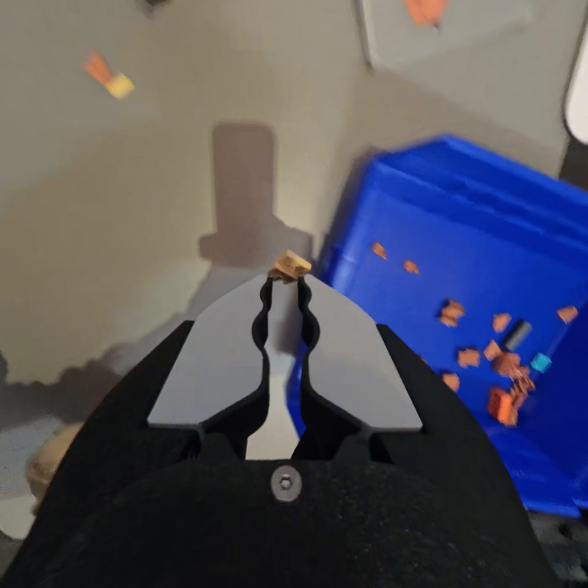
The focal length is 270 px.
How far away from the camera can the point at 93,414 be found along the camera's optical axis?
0.207 ft

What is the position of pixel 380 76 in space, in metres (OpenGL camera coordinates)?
(0.067, 0.170, -0.214)

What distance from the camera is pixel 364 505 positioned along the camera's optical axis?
4.8 centimetres

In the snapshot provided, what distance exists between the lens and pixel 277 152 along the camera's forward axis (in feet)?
0.725

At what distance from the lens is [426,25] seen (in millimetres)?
205

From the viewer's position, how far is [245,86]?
0.205 metres

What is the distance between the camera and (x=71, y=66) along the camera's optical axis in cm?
18.8

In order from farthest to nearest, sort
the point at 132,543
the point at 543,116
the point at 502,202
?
the point at 543,116 > the point at 502,202 > the point at 132,543

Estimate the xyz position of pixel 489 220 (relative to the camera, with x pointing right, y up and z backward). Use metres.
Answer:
(0.157, 0.059, -0.223)

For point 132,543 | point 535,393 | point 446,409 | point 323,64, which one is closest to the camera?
point 132,543

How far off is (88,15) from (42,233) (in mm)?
161

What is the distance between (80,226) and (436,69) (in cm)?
31.5

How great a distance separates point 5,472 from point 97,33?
1.381 feet

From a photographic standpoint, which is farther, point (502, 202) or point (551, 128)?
point (551, 128)

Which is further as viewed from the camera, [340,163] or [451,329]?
[451,329]

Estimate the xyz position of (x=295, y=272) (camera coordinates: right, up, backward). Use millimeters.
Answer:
(0, 11, -138)

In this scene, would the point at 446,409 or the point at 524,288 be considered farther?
the point at 524,288

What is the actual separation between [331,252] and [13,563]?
20.4cm

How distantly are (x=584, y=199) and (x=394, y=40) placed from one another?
0.559 feet

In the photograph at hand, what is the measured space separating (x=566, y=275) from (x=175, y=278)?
38.5 cm

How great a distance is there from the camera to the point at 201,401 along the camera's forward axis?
6.8cm

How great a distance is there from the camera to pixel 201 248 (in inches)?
9.30

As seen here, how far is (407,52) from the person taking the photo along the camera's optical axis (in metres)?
0.210
